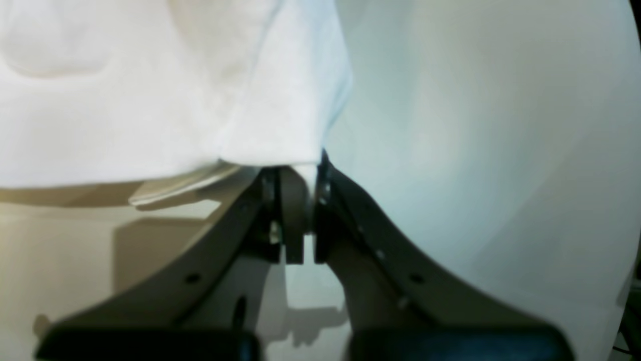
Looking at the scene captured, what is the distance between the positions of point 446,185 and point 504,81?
0.10m

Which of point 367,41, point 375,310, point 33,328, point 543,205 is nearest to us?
point 375,310

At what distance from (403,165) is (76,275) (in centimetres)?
18.9

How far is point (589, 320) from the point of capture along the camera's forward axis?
0.28 meters

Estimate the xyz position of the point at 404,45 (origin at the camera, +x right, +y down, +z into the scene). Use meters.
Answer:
(0.056, -0.091, 0.183)

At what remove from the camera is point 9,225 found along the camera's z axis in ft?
0.39

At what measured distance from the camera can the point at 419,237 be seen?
19.3 centimetres

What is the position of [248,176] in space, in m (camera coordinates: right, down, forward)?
(-0.038, -0.002, 0.144)

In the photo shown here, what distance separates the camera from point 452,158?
203 millimetres

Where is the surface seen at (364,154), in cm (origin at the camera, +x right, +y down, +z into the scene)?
(2.8, -1.7, 17.5)

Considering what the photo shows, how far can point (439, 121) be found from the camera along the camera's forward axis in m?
0.20

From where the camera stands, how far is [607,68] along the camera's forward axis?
0.892ft

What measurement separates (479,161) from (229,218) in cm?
20.3

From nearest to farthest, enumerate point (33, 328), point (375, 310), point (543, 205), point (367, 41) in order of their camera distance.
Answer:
point (375, 310), point (33, 328), point (367, 41), point (543, 205)

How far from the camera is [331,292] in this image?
0.17m

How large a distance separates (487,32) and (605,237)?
0.25m

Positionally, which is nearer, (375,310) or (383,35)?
(375,310)

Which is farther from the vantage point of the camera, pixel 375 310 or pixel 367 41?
pixel 367 41

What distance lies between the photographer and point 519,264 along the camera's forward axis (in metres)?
0.24

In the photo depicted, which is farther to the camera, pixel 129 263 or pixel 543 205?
pixel 543 205

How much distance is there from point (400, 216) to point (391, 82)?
0.09 m

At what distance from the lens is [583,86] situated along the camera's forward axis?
260 mm

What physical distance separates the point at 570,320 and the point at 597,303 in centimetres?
4.7
